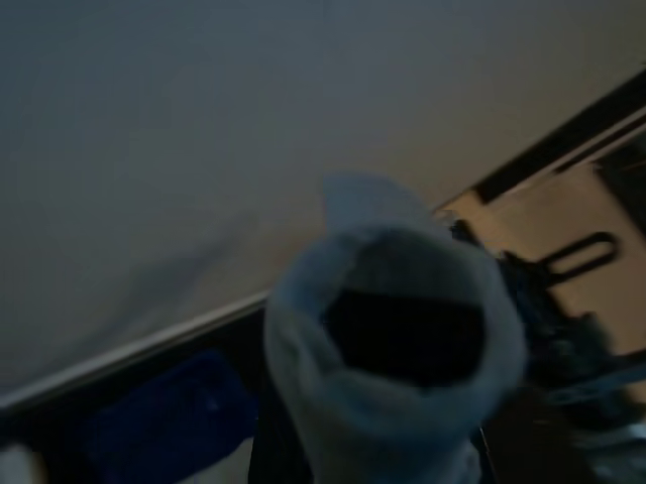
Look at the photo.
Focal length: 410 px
(1) Depth estimate for point x=305, y=107, please.
[1] 16.7 inches [2] 10.6 inches
Solution: [2] 10.6 inches
(2) How far are point x=305, y=107 and point x=216, y=403 from each other?
[1] 11.4 inches [2] 5.5 inches [3] 2.6 inches [4] 23.8 inches
Solution: [4] 23.8 inches
(3) From where this photo was taken, how far away is point x=329, y=141?
[1] 19.6 inches [2] 8.8 inches [3] 13.2 inches
Solution: [3] 13.2 inches
(4) From the viewpoint of this shot, is point x=216, y=403 under 20 inches away?
[1] Yes [2] No
Solution: [2] No
(5) Work out whether point x=334, y=70 or point x=337, y=384 is the more distant one.
[1] point x=334, y=70 [2] point x=337, y=384
Solution: [1] point x=334, y=70
(6) which is nearer, point x=451, y=36 or point x=294, y=188
[1] point x=294, y=188 [2] point x=451, y=36
Solution: [2] point x=451, y=36
